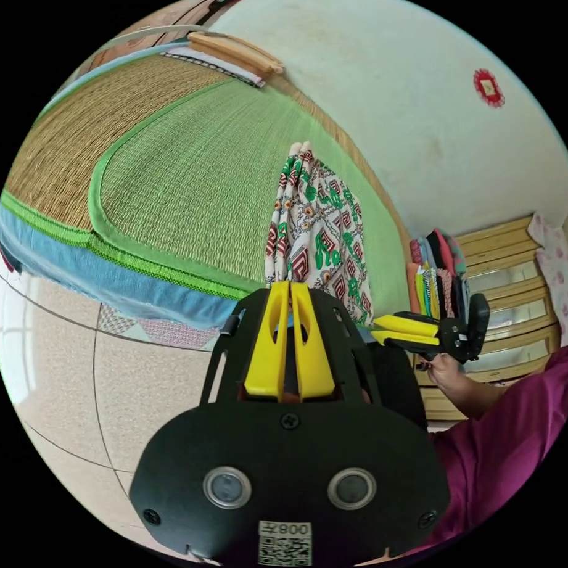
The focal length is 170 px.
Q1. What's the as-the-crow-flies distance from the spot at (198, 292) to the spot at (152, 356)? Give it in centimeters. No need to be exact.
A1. 75 cm

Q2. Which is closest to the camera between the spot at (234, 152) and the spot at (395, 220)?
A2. the spot at (234, 152)

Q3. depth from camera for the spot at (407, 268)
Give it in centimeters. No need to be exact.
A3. 114 cm

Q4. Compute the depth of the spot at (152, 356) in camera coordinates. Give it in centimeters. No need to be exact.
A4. 64 cm

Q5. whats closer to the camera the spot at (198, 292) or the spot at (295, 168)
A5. the spot at (198, 292)

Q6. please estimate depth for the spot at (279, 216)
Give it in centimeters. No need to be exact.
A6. 32 cm

